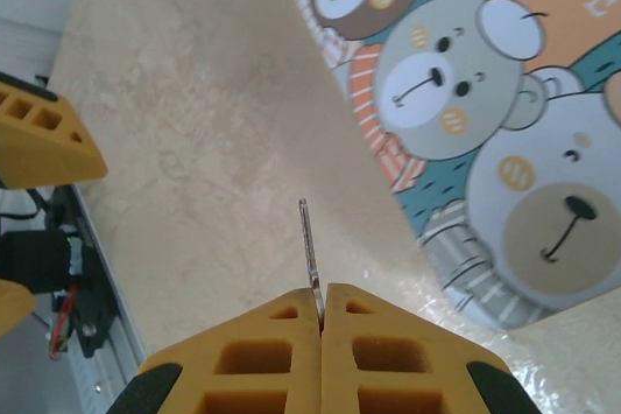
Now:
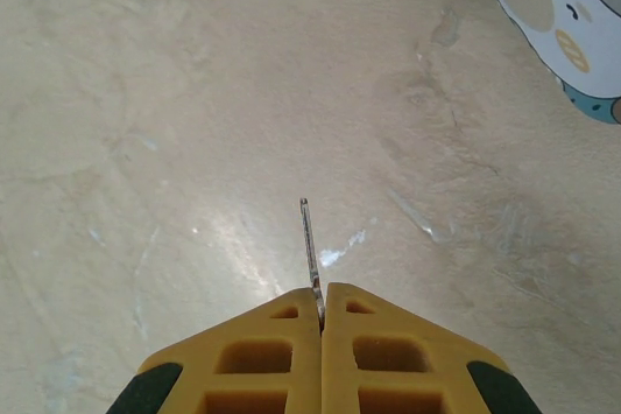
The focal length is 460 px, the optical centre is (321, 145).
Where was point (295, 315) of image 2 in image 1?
on the gripper
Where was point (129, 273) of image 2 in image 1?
hidden
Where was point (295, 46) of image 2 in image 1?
[349, 226]
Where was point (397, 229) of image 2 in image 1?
hidden
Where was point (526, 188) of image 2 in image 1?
[537, 355]
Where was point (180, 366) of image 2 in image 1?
on the gripper
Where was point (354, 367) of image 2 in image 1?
on the gripper
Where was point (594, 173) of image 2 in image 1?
[590, 344]
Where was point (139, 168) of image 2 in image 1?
hidden
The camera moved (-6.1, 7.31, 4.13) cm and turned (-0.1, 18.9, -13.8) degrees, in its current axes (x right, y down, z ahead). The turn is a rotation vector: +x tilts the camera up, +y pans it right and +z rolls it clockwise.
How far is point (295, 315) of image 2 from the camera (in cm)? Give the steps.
Match in image 1: it moves with the camera, so can't triangulate
Estimated depth ~ 8.1 cm
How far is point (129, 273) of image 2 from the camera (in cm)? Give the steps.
Match in image 1: hidden, so can't triangulate
Estimated depth ~ 18.9 cm
